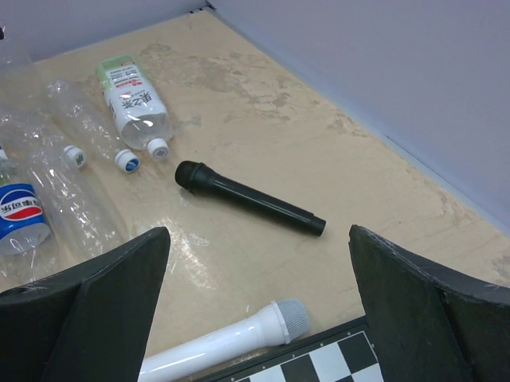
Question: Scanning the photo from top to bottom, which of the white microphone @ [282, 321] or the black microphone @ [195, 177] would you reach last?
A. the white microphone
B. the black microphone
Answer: A

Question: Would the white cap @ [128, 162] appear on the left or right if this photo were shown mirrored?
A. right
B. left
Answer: A

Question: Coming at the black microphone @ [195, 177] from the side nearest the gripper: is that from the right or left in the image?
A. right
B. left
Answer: A

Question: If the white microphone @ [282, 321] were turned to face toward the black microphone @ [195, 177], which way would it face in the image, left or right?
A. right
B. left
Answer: B

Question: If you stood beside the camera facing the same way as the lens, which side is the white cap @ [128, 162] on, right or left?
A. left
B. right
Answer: A

